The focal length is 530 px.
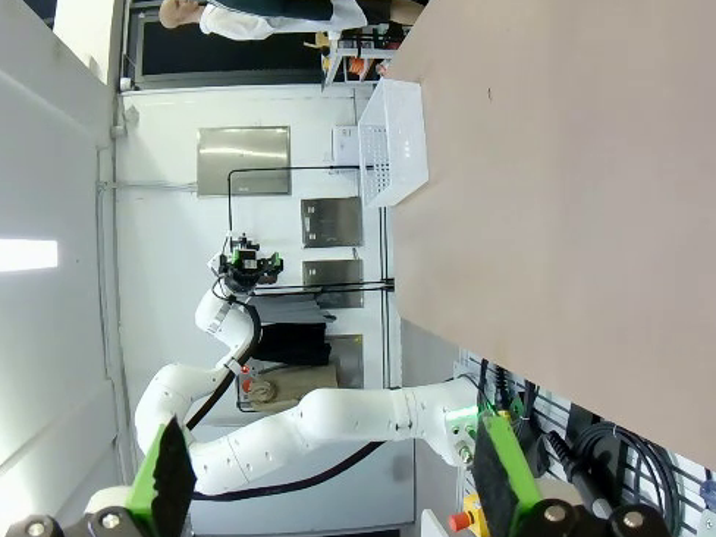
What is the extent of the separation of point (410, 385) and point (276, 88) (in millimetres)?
2670

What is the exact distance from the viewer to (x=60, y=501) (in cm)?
257.8

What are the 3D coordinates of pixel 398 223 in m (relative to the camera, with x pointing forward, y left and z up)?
(1.199, -0.092, 0.101)

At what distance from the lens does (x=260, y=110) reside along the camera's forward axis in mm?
4204

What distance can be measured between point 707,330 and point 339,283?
3.997m

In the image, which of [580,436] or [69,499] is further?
[69,499]

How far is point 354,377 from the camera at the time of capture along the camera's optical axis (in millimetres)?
4309

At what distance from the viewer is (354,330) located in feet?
14.152

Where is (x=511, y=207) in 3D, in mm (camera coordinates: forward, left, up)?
(625, -186, 73)

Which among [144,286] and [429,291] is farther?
[144,286]

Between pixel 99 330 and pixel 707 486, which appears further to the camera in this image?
pixel 99 330

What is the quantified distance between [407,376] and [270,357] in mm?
1117

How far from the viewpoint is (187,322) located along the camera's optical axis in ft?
13.362

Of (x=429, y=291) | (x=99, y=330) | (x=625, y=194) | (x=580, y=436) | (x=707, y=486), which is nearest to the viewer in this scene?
(x=625, y=194)

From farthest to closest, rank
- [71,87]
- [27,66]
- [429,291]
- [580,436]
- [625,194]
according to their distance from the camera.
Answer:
1. [71,87]
2. [27,66]
3. [429,291]
4. [580,436]
5. [625,194]

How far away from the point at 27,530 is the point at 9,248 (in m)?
2.816

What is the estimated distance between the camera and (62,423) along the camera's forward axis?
2756 millimetres

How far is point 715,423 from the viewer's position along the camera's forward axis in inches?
11.84

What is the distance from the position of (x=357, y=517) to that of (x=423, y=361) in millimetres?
1442

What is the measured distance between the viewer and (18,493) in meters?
2.119

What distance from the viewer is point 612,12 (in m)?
0.383

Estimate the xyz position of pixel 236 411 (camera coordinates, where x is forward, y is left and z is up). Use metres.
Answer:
(4.038, 0.949, -1.134)

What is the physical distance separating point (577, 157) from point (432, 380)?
3.319 metres
